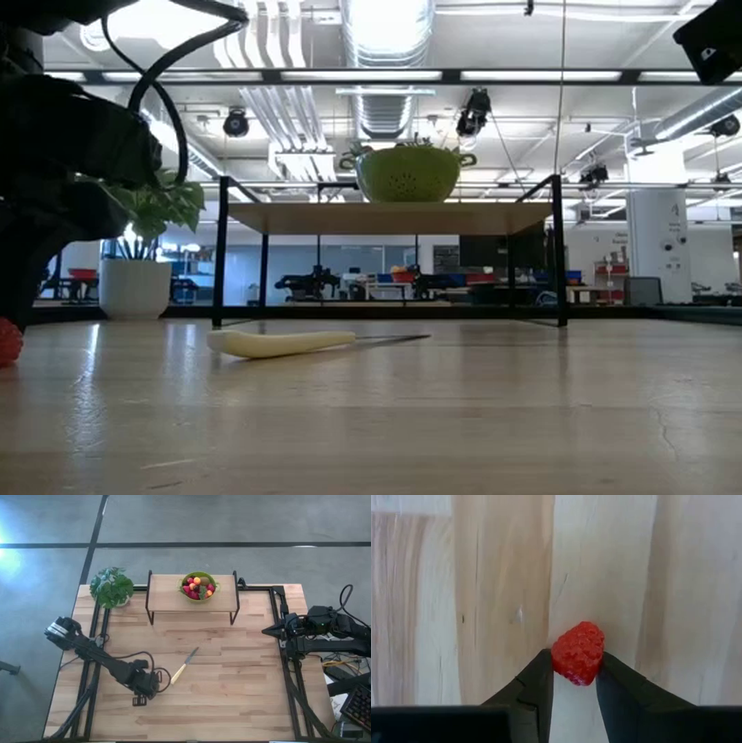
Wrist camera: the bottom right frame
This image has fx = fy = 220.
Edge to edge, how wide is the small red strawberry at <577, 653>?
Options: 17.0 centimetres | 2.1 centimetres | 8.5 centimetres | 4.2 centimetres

2.1 centimetres

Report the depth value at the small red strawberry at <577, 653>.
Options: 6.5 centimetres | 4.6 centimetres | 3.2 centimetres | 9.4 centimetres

9.4 centimetres

